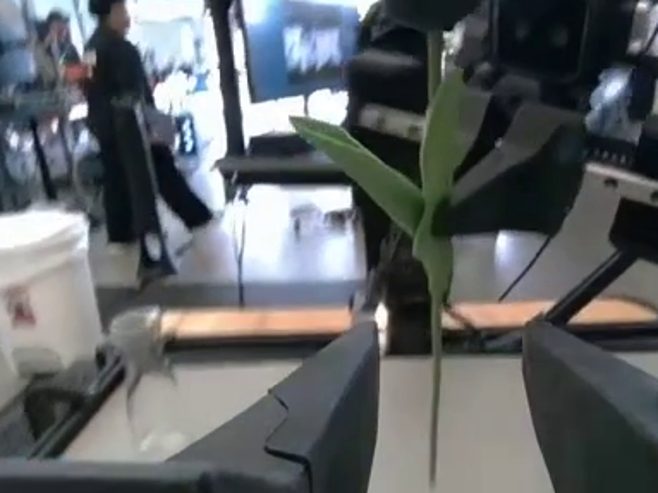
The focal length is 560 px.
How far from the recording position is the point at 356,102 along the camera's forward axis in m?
0.289

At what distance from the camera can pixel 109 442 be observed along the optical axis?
617 millimetres

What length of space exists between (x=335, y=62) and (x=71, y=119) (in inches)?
129.97

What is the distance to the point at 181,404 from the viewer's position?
0.640 meters

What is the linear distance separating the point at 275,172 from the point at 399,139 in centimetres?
98.9

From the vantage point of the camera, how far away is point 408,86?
27.3 cm

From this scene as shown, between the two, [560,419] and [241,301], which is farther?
[241,301]

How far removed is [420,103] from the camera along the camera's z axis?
0.906 ft

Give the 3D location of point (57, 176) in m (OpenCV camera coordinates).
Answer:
(-2.043, -0.533, 4.539)

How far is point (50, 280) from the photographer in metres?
2.343

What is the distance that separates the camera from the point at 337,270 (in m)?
3.289

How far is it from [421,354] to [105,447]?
371 mm

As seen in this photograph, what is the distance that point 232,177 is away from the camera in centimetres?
132.0

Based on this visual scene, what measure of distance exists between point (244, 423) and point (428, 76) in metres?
0.232

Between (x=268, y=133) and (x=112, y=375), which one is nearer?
(x=112, y=375)

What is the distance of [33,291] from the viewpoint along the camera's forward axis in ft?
7.637

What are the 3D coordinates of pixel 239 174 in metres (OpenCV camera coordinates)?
(-0.197, -0.163, 1.304)

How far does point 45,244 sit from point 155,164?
123.1 cm

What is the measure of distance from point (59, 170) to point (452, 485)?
463.6cm

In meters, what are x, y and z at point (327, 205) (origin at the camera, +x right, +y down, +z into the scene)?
(0.000, -0.319, 4.381)

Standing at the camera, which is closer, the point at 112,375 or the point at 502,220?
the point at 502,220

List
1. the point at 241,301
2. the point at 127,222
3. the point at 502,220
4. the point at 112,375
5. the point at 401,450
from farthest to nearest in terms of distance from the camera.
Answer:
the point at 127,222
the point at 241,301
the point at 112,375
the point at 401,450
the point at 502,220

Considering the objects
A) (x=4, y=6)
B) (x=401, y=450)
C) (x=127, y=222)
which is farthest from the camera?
(x=4, y=6)
